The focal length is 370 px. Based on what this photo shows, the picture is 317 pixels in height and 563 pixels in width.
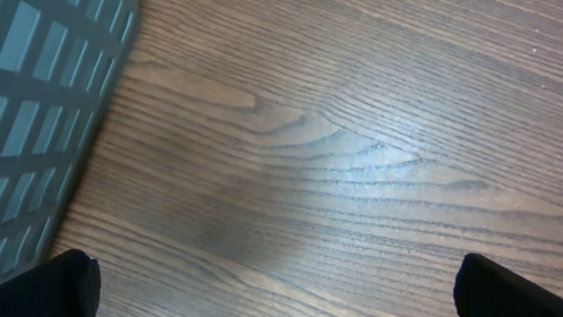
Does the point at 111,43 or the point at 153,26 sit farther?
the point at 153,26

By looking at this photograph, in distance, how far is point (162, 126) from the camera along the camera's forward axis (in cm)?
27.6

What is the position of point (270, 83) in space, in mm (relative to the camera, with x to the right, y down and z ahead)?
(-9, -57, 278)

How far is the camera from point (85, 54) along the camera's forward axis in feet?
0.626

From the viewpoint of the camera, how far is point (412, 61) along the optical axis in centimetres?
28.1

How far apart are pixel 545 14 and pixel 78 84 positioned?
0.333 meters

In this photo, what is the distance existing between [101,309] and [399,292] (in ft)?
0.741

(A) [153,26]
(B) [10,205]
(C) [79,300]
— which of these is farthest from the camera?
(A) [153,26]

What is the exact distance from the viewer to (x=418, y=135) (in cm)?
28.2

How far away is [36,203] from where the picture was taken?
20.2 centimetres

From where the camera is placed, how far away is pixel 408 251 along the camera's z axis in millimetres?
284

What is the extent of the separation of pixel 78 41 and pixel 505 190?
303 millimetres

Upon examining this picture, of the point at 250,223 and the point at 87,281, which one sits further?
the point at 250,223

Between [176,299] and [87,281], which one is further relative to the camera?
[176,299]

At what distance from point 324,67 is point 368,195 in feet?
0.336

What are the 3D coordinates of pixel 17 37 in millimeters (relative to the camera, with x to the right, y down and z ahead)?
(-98, -45, 130)

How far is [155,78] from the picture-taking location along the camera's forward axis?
27.5 centimetres

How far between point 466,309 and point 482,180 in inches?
8.62

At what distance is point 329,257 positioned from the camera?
0.282 metres

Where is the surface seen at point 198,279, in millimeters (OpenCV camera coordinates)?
(-63, 91, 279)

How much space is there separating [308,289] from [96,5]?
0.235 metres

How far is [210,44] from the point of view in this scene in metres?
0.276

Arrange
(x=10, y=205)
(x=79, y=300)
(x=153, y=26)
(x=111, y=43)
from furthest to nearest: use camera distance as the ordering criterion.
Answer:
(x=153, y=26)
(x=111, y=43)
(x=10, y=205)
(x=79, y=300)
